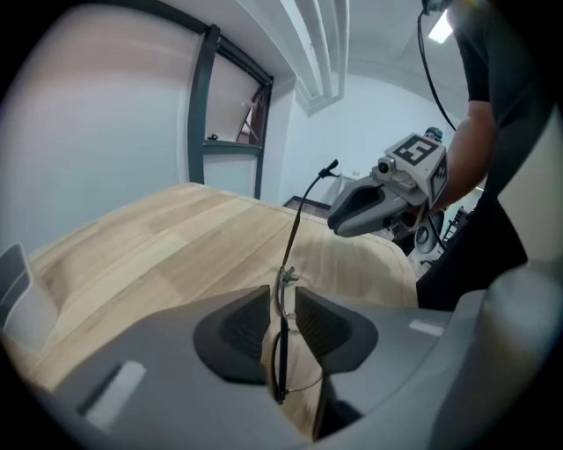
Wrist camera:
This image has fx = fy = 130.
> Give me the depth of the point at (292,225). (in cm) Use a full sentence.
The distance between the lens and the point at (292,225) is 31.0 centimeters.
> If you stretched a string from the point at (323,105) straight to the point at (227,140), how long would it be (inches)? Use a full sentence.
The estimated distance from the point at (227,140) to the point at (323,105) is 74.9 inches.
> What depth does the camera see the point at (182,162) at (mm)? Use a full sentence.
The point at (182,162) sits 760 millimeters from the camera.
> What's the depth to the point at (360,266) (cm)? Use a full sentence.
Relative to the camera, the point at (360,266) sits at a depth of 21.2 centimeters.
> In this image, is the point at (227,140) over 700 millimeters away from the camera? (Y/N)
Y
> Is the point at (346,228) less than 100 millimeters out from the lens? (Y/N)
N
